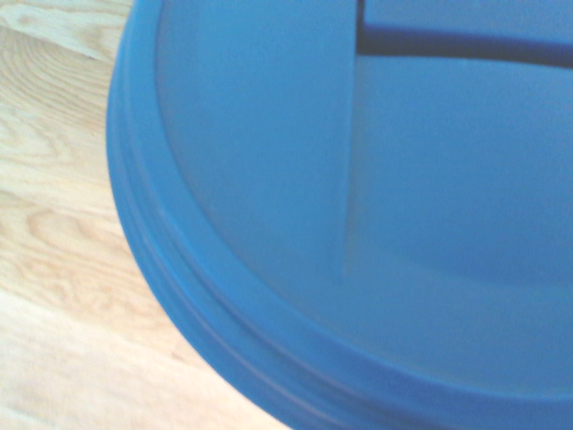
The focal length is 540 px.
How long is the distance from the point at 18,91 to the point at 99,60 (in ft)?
0.172

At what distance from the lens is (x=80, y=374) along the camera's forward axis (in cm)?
27.4

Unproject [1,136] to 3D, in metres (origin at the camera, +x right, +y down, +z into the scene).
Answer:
(-0.170, -0.044, 0.325)

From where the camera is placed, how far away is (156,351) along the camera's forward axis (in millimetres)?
279

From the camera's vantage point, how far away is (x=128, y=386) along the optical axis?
10.73 inches

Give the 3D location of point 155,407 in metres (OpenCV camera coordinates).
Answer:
(-0.065, 0.097, 0.270)

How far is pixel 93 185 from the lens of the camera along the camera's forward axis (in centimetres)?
31.5

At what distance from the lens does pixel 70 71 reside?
344 millimetres

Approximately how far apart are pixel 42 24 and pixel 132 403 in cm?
24.7

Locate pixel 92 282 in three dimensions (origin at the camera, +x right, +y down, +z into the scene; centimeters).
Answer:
(-10.4, 3.9, 29.2)

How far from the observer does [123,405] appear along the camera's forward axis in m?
0.269

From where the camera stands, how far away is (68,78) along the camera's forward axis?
0.342 meters

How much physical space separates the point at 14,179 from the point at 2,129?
1.40 inches

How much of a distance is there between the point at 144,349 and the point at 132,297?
0.028 metres

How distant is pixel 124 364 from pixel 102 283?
0.148 feet

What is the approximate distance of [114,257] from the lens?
0.978 feet

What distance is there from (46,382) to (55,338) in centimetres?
2.2

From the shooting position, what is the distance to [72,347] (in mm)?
279
